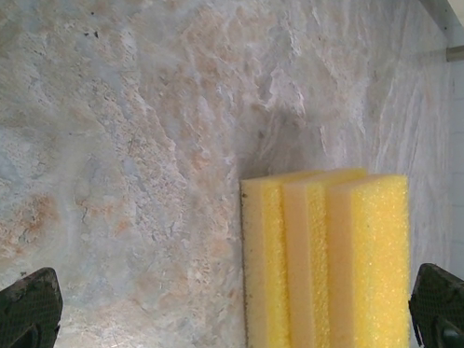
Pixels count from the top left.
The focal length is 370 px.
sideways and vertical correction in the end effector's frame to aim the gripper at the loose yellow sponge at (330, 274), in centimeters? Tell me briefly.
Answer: You'd move 5 centimeters to the right and 7 centimeters down.
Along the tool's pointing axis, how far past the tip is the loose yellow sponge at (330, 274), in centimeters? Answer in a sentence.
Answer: Ignoring sideways offset, the loose yellow sponge at (330, 274) is ahead of the fingertips along the gripper's axis by 7 centimeters.
